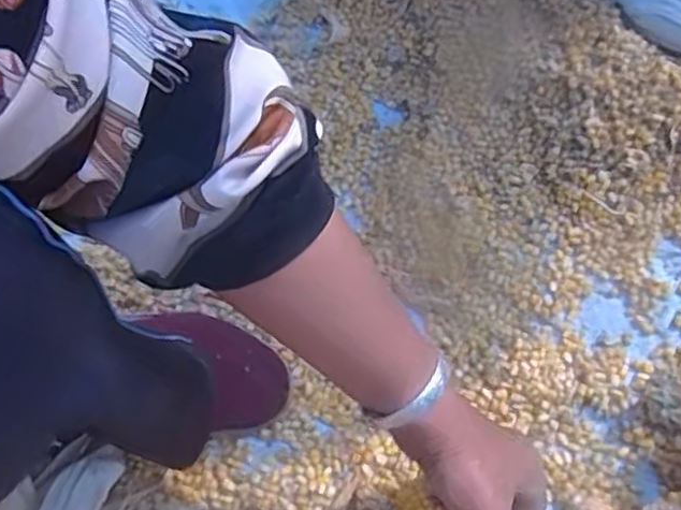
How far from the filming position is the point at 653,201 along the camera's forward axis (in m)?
0.640

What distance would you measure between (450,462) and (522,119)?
372mm

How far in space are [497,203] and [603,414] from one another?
0.694 ft

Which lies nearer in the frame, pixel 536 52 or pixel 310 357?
pixel 310 357

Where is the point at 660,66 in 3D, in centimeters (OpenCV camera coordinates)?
(29.3, -17.2, 64.1)

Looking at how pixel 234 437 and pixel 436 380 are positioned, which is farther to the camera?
pixel 234 437

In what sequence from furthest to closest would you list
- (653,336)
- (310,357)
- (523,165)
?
(523,165) > (653,336) > (310,357)

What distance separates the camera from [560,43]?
27.18 inches

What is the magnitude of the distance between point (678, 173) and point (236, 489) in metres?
0.475

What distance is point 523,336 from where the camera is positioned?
0.616m

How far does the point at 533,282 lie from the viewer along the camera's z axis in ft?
2.088

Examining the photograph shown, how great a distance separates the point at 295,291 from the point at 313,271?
1.3 cm

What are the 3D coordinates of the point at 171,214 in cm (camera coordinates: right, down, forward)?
(-7.0, -1.7, 30.7)

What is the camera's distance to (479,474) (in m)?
0.405

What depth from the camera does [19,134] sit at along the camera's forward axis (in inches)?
9.56

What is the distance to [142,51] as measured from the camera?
10.05 inches

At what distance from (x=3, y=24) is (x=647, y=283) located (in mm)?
558

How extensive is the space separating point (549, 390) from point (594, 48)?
0.328 m

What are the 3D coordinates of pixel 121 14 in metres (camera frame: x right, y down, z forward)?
(-0.073, -0.082, 0.251)

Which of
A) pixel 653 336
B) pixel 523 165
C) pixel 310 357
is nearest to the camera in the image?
pixel 310 357

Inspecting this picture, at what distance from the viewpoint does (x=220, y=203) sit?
0.299 metres

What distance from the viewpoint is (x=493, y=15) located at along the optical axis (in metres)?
0.720

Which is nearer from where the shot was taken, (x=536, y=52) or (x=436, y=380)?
(x=436, y=380)
